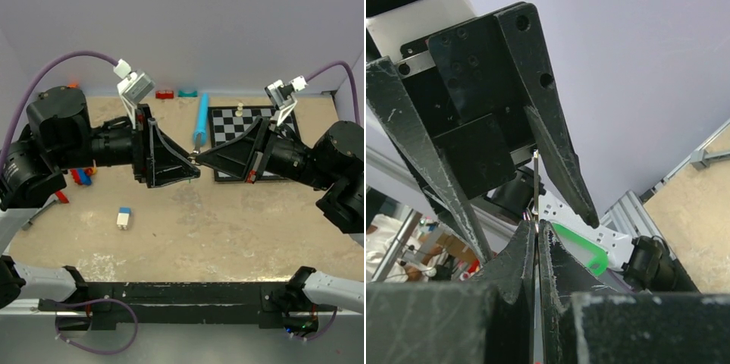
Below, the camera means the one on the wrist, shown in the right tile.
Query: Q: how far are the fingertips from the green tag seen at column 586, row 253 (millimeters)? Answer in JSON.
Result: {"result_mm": 436}
